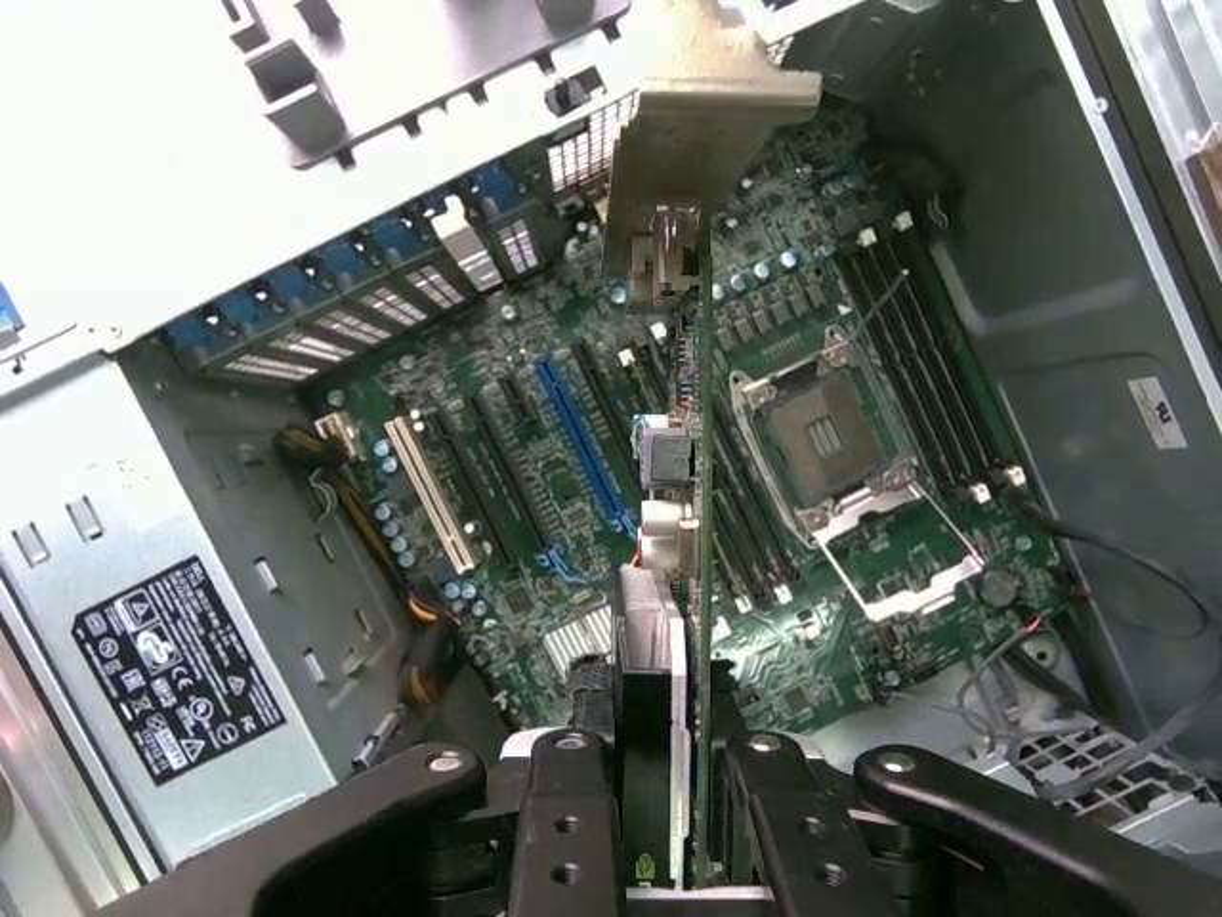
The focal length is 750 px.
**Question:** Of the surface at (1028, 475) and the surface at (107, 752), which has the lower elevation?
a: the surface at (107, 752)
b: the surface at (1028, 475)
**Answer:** b

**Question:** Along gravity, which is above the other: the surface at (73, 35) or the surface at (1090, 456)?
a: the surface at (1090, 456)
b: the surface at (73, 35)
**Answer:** a

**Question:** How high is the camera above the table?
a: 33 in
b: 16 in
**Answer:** b

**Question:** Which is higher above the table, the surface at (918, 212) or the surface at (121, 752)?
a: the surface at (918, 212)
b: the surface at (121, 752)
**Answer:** b

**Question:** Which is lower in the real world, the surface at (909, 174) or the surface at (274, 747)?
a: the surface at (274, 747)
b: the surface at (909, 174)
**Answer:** b

